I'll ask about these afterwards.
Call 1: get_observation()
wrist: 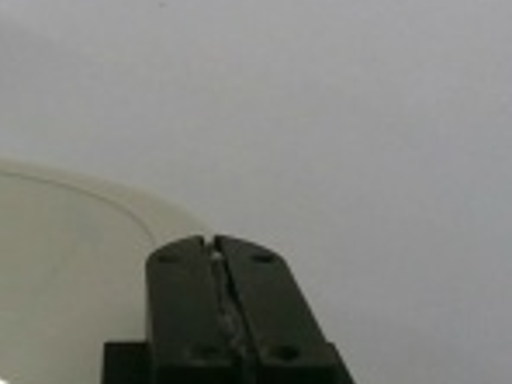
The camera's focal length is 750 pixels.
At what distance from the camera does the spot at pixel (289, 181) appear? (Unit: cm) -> Its depth is about 29.4 cm.
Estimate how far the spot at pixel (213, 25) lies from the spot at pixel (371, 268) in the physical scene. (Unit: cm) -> Roughly 14.6 cm in a straight line.
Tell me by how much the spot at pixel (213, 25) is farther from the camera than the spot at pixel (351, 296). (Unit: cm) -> About 9.2 cm.
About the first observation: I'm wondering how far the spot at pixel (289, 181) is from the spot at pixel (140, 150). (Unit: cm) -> Best guess: 6.0 cm.
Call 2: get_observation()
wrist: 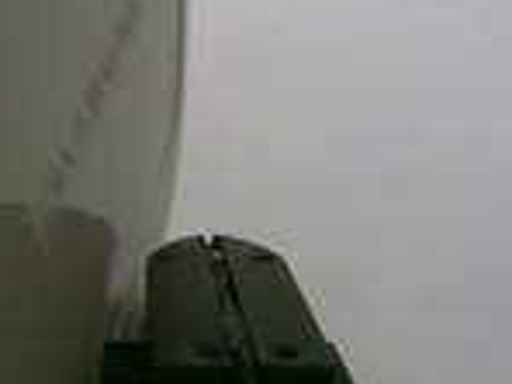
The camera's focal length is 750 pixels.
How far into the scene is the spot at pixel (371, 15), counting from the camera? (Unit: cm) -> 31.5 cm.
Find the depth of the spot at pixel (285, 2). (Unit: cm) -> I'd say 32.0 cm.
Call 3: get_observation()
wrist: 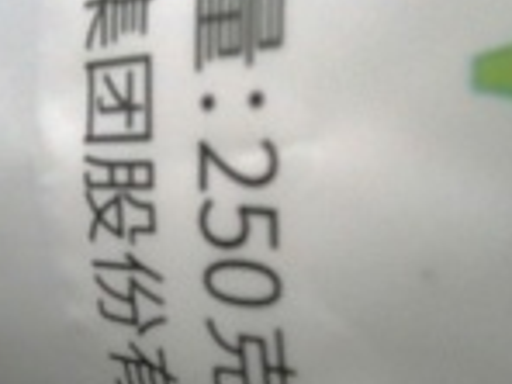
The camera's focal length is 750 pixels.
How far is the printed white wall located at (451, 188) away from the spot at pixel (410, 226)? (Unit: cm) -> About 0.4 cm.
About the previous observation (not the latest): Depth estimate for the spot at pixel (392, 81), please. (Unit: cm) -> 29.0 cm from the camera.
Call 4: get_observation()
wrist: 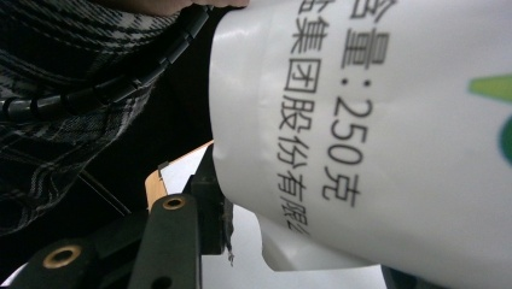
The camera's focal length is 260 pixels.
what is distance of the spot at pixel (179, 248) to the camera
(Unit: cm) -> Close to 6.1 cm.
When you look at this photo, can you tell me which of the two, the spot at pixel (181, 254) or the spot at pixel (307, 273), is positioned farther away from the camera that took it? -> The spot at pixel (307, 273) is further away.
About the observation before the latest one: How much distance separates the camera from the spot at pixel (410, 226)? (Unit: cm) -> Estimated at 5.3 cm.
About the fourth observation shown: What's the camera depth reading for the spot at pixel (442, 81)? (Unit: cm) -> Roughly 4.5 cm.
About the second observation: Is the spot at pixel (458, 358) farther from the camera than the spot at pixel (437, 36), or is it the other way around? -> The spot at pixel (437, 36) is deeper.
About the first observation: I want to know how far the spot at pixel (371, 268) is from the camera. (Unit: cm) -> Roughly 27.0 cm from the viewpoint.
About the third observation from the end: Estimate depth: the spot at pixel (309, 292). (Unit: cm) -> Close to 22.8 cm.
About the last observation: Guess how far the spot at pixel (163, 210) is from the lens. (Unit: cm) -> That's 7.4 cm.
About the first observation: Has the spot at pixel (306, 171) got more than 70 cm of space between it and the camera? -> Nope
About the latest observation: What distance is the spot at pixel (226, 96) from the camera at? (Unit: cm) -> It's roughly 7.1 cm from the lens.
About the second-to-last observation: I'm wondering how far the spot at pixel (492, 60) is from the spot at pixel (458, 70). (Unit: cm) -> It comes to 0.2 cm.
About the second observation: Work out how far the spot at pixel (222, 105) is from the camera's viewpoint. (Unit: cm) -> Approximately 27.9 cm.
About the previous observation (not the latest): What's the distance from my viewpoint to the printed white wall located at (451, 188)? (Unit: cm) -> It's about 5.2 cm away.
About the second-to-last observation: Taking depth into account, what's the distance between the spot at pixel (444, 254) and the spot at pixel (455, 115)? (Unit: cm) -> Roughly 0.9 cm in a straight line.
